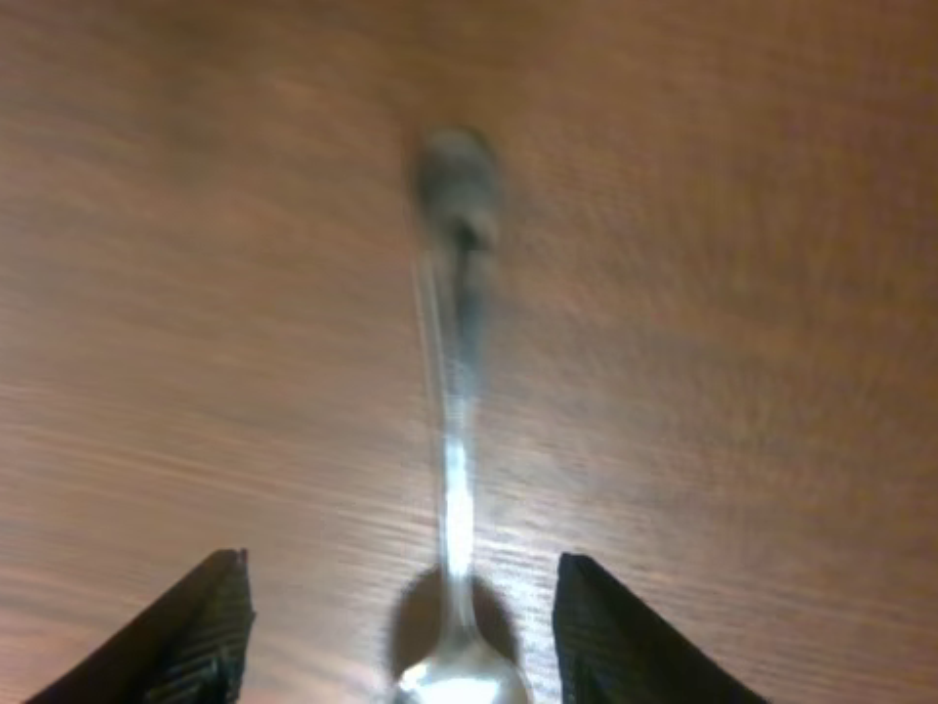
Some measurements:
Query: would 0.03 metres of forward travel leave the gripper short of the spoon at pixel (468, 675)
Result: Yes.
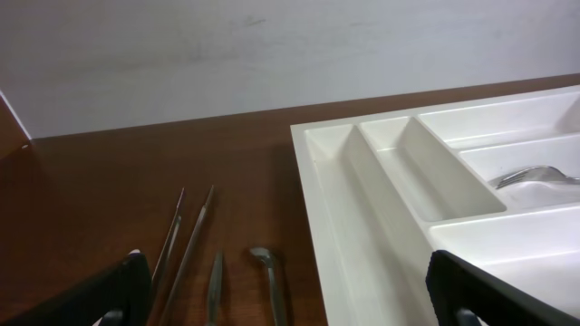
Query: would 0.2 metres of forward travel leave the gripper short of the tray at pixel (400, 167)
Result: Yes.
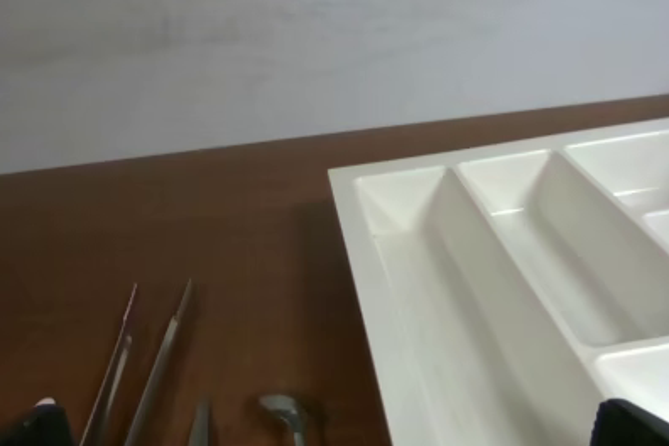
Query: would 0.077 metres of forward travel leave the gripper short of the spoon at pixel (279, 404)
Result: Yes.
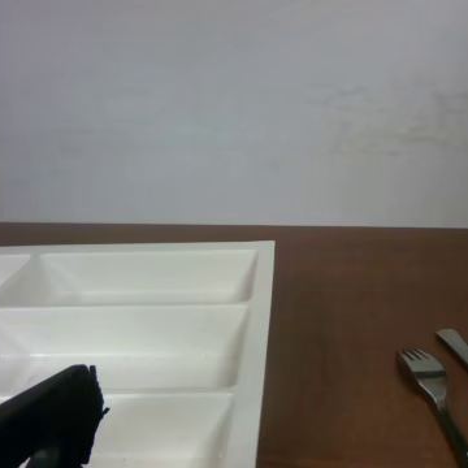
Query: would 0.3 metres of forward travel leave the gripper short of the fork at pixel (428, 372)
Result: No.
